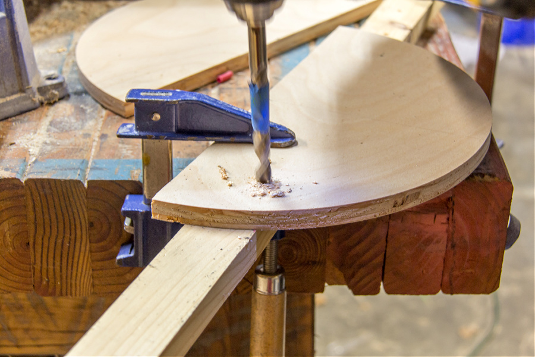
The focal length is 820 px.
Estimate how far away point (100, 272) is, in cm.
63.2
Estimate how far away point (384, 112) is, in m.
0.629
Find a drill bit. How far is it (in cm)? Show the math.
Position in the image: (260, 101)
Endpoints: (256, 27), (263, 182)
Size in pixels = sqrt((263 - 256)^2 + (182 - 27)^2) = 155 px
Real size: about 9.7 cm
Distance from the camera = focal length * real size / size in pixels = 820 * 9.7 / 155 = 51.3 cm
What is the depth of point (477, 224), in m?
0.625
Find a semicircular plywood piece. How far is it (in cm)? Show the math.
Position in the image: (345, 141)
Endpoints: (154, 215), (480, 89)
Size in pixels = sqrt((480 - 154)^2 + (215 - 89)^2) = 350 px
Real size: about 25.2 cm
Distance from the camera = focal length * real size / size in pixels = 820 * 25.2 / 350 = 59.0 cm
